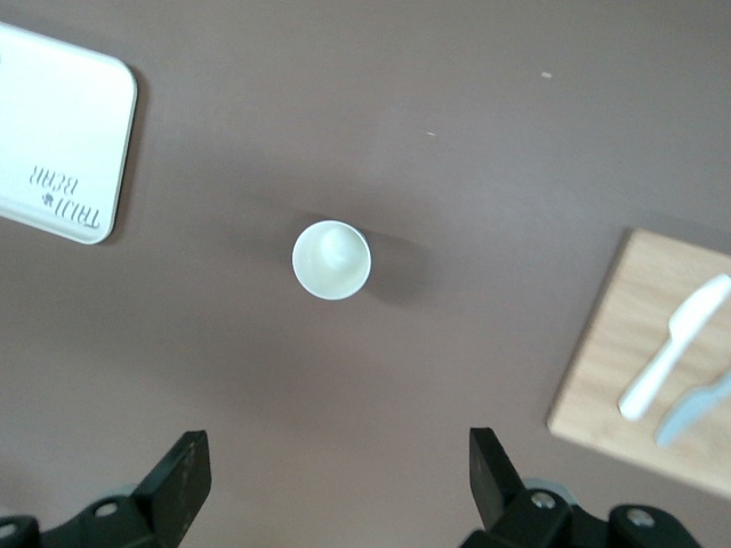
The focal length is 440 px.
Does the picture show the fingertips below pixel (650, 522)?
no
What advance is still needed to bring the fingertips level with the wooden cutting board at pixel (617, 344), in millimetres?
294
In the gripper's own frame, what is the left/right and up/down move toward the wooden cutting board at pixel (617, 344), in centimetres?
27.6 right / 4.7 down
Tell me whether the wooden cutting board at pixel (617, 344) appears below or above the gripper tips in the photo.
above
